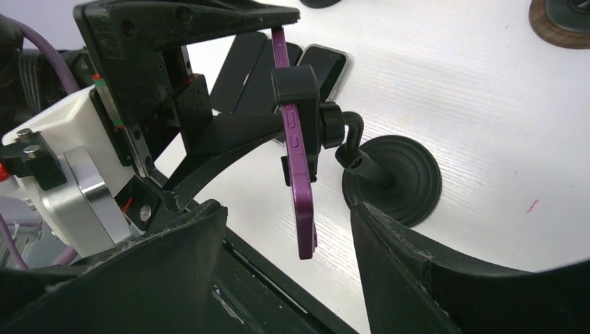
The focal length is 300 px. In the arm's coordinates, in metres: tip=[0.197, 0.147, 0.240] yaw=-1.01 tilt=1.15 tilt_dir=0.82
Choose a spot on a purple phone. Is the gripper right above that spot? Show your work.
Purple phone: pixel (293, 135)
Going straight down, the gripper lands at: (390, 218)
Error right in the picture ≈ 0.011 m (measured in the arm's xy plane; from this camera angle, the point appears left of the landing spot)
Error up in the picture ≈ 0.030 m
Picture right, in the arm's axes = (cos(yaw), sin(yaw)) = (cos(-1.01), sin(-1.01)) = (0.532, -0.847)
Picture up, in the arm's axes = (-sin(yaw), cos(yaw)) = (0.847, 0.532)
Move = error right × picture right + error up × picture up = 0.011 × (0.532, -0.847) + 0.030 × (0.847, 0.532) = (0.031, 0.007) m
Target = tip + move = (0.197, 0.147) + (0.031, 0.007) = (0.228, 0.154) m
Distance to move = √(0.031² + 0.007²) = 0.032 m
Lined up (within 0.02 m)? 0.032 ≥ 0.02, so no
